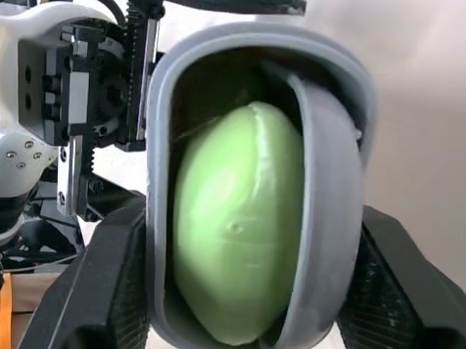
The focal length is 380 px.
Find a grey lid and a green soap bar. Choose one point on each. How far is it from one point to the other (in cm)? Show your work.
Grey lid: pixel (325, 222), depth ≈ 5.9 cm
Green soap bar: pixel (237, 233), depth ≈ 6.1 cm
Difference across the image ≈ 1.4 cm
Depth difference = 6.1 − 5.9 = 0.2 cm
Distance = √(difference across the image² + depth difference²) = √(1.4² + 0.2²) = 1.4 cm
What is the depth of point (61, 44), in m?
0.145
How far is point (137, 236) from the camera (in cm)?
7.0
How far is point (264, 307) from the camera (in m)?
0.066
